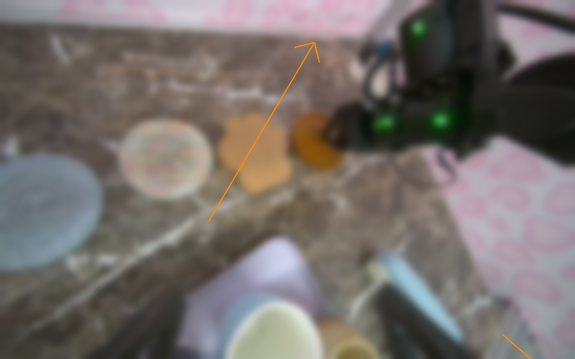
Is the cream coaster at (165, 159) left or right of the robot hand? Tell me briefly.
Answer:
Left, judging by the image.
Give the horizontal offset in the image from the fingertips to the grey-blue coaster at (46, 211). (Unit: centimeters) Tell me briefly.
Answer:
Maybe 23.5 cm left.
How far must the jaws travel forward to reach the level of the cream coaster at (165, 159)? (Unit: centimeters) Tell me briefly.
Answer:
18.4 cm or so.
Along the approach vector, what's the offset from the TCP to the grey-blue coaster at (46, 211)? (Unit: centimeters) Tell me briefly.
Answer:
About 11.0 cm along the axis.
